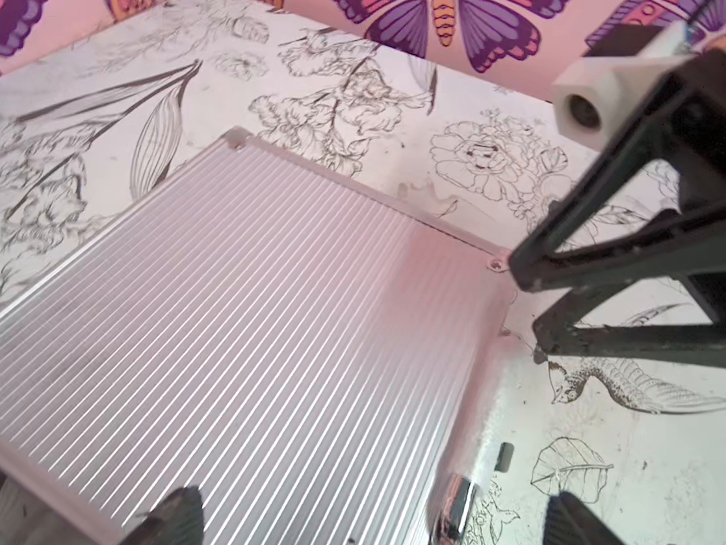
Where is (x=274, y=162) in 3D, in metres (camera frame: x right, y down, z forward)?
(-0.056, -0.066, 0.279)

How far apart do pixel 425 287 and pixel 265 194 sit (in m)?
0.11

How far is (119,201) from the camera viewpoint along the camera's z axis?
33.1 cm

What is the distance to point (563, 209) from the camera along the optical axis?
149 millimetres

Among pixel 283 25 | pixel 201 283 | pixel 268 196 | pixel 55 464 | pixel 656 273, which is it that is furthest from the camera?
pixel 283 25

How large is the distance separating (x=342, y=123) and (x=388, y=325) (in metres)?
0.27

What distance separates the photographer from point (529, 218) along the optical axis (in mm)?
363

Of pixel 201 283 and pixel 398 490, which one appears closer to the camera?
pixel 398 490

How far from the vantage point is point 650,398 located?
27.0 cm

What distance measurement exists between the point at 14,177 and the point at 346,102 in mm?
284

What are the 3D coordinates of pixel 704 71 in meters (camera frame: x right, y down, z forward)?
(0.106, -0.058, 0.131)

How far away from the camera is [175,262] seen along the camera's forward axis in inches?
8.78

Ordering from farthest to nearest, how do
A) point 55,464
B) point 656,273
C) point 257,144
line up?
point 257,144, point 55,464, point 656,273

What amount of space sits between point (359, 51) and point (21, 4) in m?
0.34

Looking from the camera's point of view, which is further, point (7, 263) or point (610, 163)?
point (7, 263)

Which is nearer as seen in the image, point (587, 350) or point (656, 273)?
point (656, 273)

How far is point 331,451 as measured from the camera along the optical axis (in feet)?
0.57

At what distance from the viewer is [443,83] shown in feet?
1.60

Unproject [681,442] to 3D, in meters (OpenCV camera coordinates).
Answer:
(0.189, 0.094, 0.255)

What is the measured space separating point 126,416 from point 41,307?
0.228ft

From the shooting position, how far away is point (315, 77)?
0.47 m

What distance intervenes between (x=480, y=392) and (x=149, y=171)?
303mm

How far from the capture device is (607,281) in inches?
5.31
